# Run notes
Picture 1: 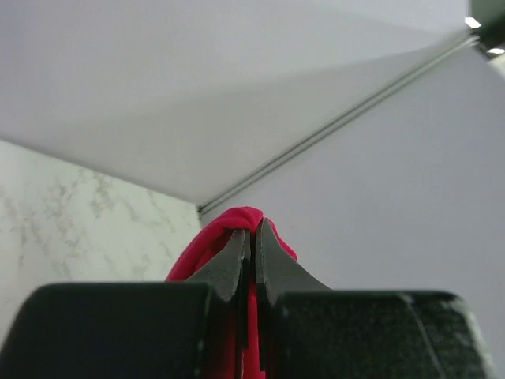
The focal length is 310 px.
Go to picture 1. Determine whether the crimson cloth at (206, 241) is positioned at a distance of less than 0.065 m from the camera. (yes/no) no
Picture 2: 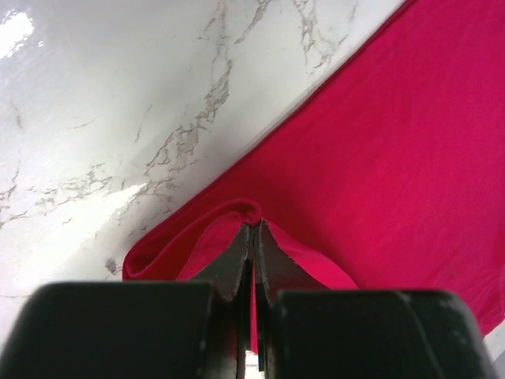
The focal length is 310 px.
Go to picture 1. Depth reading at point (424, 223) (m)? 0.741
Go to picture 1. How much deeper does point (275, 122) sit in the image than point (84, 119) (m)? 0.186
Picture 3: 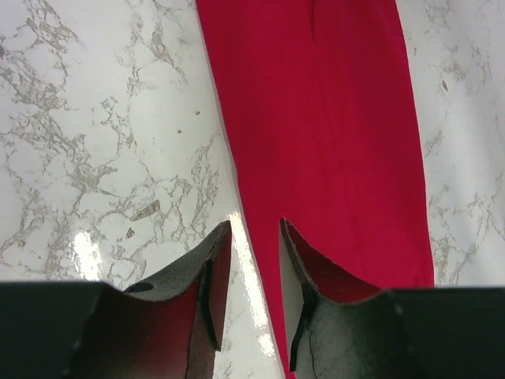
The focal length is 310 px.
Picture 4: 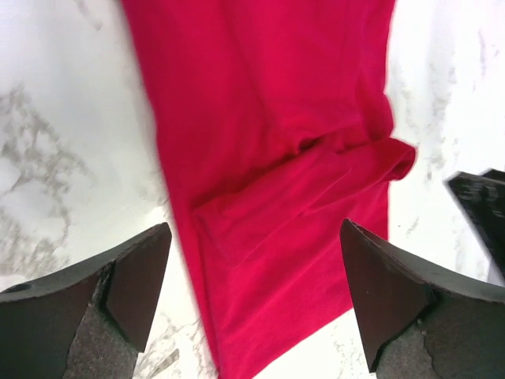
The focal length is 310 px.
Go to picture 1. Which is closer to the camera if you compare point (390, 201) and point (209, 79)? point (209, 79)
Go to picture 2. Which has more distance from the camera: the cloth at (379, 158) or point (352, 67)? cloth at (379, 158)
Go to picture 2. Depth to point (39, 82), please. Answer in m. 0.132
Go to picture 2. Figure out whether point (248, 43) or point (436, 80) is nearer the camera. point (248, 43)
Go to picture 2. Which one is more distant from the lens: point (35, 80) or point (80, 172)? point (80, 172)
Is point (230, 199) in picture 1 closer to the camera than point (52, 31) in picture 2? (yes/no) no
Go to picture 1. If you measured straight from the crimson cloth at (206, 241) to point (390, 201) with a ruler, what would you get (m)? 0.757
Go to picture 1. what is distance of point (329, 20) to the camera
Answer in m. 0.613
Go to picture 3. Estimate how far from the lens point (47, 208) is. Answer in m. 0.228
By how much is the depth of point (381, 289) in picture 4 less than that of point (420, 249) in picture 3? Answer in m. 0.228
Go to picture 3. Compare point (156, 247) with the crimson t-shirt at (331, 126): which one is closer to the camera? point (156, 247)
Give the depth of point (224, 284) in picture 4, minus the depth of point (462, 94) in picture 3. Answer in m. -0.153
